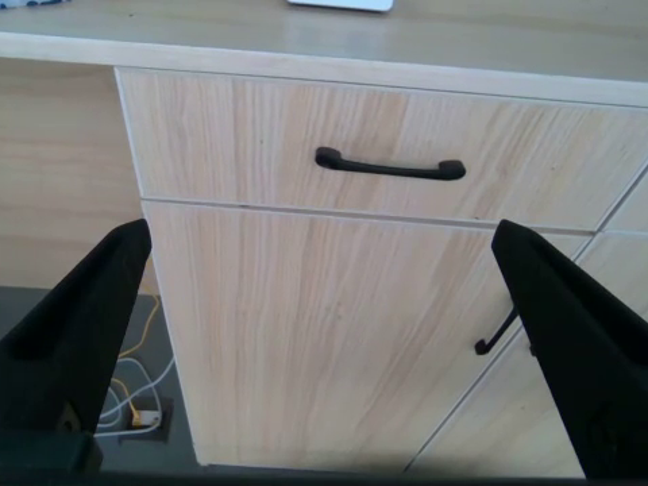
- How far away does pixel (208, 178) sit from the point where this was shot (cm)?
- The depth is 39.2 centimeters.
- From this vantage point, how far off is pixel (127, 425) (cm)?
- The depth is 103.2 centimeters.
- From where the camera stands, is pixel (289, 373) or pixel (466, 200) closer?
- Looks like pixel (466, 200).
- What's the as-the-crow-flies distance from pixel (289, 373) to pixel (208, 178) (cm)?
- Roughly 35.0 centimeters in a straight line.
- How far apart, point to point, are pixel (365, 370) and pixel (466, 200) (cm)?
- It comes to 31.3 centimeters.
